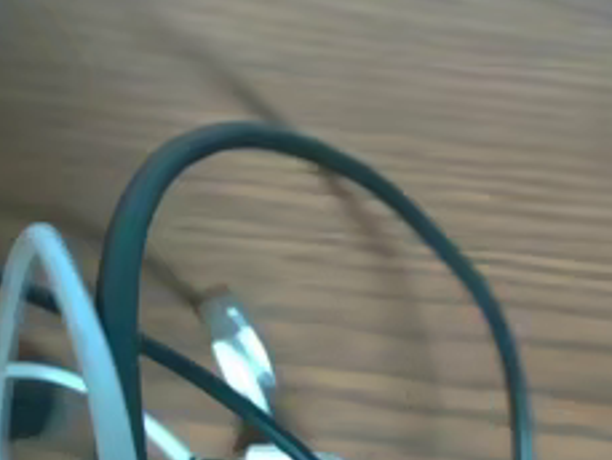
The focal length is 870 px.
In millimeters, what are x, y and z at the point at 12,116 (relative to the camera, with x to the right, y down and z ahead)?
(-88, -34, 251)

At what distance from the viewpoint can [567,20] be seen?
35.9 centimetres

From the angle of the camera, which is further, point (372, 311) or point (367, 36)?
point (367, 36)

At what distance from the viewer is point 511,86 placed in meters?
0.337

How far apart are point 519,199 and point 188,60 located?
5.01 inches

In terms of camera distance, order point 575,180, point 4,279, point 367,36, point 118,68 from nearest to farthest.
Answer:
point 4,279 < point 118,68 < point 367,36 < point 575,180

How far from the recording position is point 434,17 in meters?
0.331

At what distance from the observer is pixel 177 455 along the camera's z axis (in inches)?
9.54

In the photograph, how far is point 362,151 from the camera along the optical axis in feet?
0.986

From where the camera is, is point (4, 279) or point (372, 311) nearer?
point (4, 279)

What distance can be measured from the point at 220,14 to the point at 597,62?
0.155 meters

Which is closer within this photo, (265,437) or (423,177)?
(265,437)

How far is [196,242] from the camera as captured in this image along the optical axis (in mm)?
265

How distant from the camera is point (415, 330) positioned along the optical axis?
0.949 feet

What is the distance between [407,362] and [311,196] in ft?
0.198

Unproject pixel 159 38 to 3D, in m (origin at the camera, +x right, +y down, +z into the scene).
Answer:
(-0.048, -0.063, 0.280)

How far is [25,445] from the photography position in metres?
0.227

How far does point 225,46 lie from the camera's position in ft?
0.950

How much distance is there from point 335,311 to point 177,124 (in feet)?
0.253

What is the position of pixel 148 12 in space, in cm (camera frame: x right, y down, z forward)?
(-5.2, -7.2, 28.1)

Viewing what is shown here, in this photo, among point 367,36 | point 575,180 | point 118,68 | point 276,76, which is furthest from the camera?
point 575,180

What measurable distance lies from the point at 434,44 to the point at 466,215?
65 millimetres

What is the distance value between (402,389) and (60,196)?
0.399 feet
